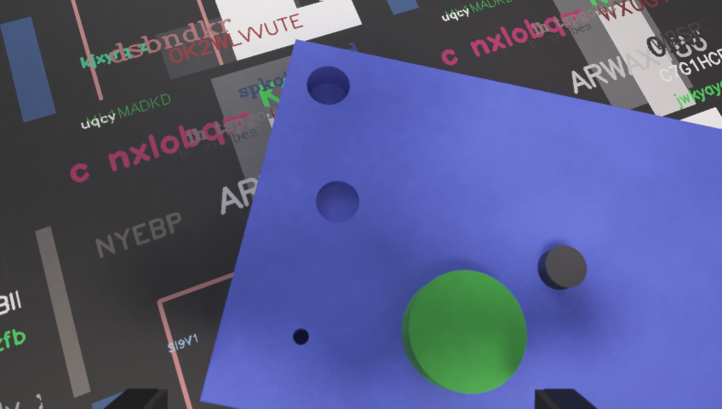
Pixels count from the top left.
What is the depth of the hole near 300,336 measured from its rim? About 12 mm
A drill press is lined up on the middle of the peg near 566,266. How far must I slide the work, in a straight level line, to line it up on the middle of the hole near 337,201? About 93 mm
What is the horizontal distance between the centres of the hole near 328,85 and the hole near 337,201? About 53 mm
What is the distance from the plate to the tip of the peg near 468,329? About 17 mm
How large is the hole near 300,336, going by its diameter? About 6 mm
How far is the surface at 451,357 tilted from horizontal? About 0 deg
